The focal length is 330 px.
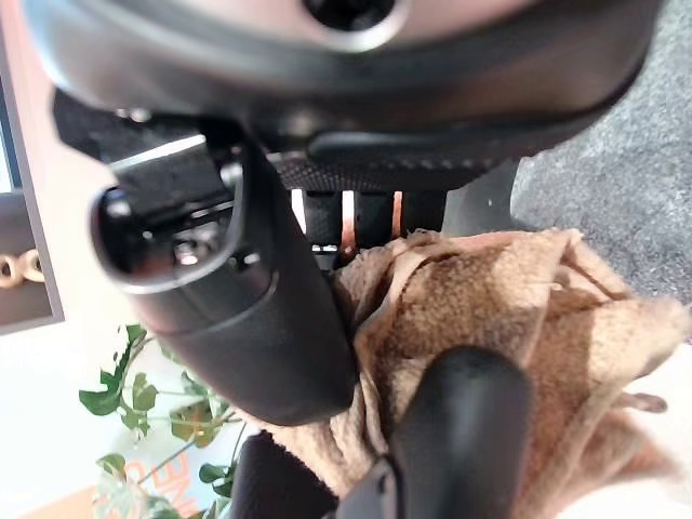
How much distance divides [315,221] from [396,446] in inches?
3.17

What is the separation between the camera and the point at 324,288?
8.1 cm

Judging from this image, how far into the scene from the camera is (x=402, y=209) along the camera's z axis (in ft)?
0.394

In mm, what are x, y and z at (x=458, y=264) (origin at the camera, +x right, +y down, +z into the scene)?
(33, -1, 95)

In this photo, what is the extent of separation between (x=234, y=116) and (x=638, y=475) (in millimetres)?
146

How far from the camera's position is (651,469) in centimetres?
9.9

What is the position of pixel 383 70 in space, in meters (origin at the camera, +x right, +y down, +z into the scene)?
(0.005, -0.025, 0.042)

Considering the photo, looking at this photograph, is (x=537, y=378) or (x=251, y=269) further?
(x=537, y=378)

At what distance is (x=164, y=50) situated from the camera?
0.040 metres

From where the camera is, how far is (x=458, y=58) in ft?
0.135

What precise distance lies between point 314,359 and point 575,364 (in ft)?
0.230

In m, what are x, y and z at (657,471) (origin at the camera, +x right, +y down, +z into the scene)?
(0.099, 0.064, 0.100)

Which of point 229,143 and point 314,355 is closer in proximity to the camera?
point 229,143

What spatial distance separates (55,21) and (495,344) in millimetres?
102

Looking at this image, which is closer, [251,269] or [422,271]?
[251,269]

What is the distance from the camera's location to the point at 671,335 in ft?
0.269

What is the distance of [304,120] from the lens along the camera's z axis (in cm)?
5.0

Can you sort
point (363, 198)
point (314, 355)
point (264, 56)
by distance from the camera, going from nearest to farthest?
point (264, 56) → point (314, 355) → point (363, 198)

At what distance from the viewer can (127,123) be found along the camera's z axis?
51 millimetres

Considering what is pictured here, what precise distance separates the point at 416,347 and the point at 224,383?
0.052m

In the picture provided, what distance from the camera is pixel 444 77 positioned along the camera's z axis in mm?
43

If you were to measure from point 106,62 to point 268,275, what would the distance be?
0.120 feet

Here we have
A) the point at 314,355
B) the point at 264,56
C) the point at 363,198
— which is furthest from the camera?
the point at 363,198
